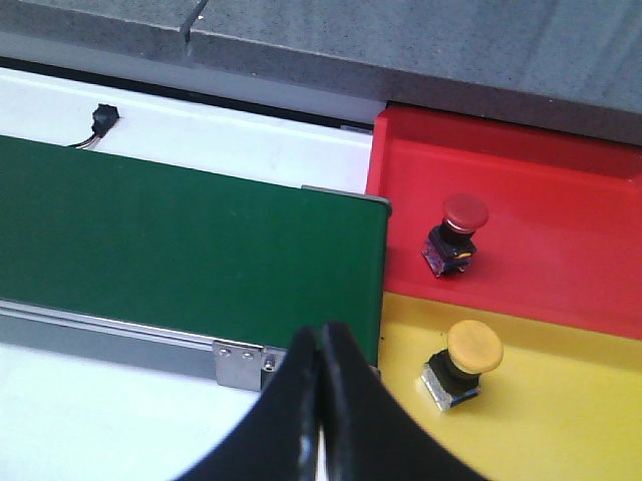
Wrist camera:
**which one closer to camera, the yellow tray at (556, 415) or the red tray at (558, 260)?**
yellow tray

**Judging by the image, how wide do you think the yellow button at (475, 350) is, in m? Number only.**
0.036

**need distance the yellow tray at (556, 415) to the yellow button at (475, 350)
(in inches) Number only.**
4.5

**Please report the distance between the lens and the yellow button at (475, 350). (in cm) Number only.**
33.4

